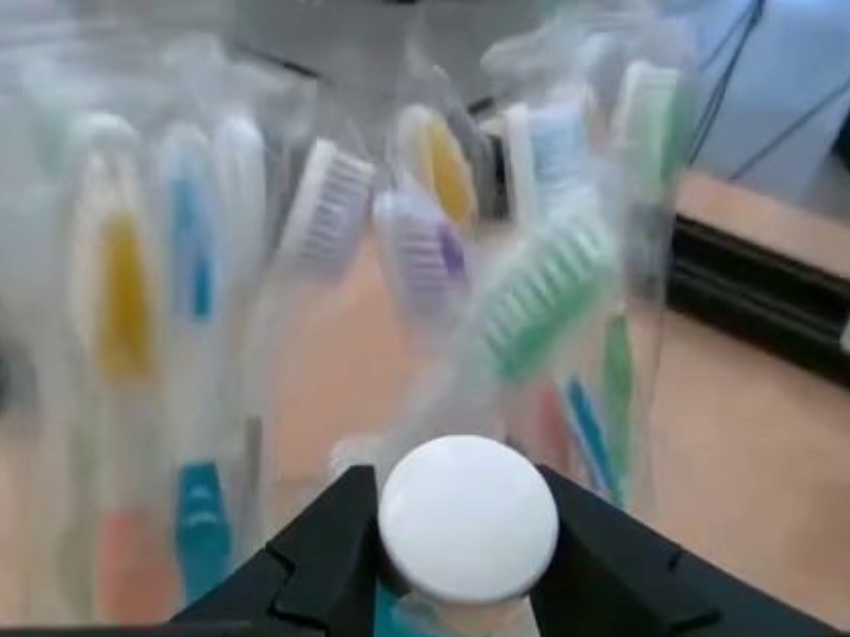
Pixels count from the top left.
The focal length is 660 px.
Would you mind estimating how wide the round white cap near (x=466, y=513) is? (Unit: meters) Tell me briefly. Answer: Something like 0.023 metres.
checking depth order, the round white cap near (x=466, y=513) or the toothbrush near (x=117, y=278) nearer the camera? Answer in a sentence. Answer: The closer one is the round white cap.
